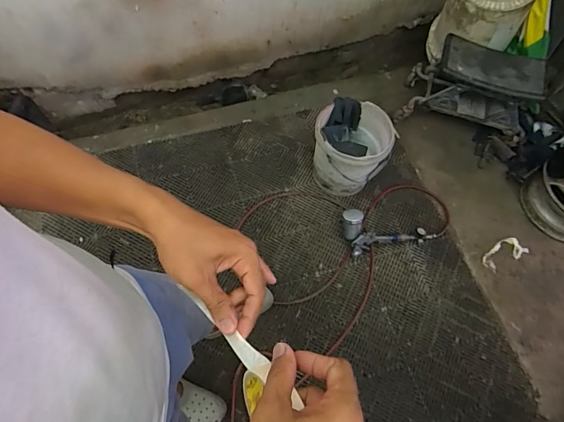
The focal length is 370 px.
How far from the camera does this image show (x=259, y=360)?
33.7 cm

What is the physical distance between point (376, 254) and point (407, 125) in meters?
0.732

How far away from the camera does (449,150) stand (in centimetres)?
176.9

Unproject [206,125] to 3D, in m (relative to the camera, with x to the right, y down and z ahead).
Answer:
(-0.364, -0.415, 1.792)

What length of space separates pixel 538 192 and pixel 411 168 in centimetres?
54.1

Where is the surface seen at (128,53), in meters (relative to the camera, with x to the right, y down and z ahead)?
(-0.675, -0.694, 1.628)

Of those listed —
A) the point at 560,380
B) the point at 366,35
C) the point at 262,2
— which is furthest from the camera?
the point at 366,35

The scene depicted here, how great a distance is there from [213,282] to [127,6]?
58.53 inches

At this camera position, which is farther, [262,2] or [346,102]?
[262,2]

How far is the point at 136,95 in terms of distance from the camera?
1.843 meters

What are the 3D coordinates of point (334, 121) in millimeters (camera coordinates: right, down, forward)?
(214, -362, 1502)

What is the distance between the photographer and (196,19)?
162.1 centimetres

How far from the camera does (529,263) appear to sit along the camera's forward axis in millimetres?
1529

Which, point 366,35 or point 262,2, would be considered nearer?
point 262,2

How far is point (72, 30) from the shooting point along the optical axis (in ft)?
4.838

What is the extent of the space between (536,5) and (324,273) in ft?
4.734

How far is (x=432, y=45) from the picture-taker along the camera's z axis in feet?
6.347

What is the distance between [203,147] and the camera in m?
1.731

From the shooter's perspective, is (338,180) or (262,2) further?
(262,2)

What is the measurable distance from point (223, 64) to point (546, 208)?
5.330 feet

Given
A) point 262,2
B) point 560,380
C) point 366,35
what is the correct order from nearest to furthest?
point 560,380 < point 262,2 < point 366,35

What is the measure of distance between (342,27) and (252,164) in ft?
2.947

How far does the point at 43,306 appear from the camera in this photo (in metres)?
0.267
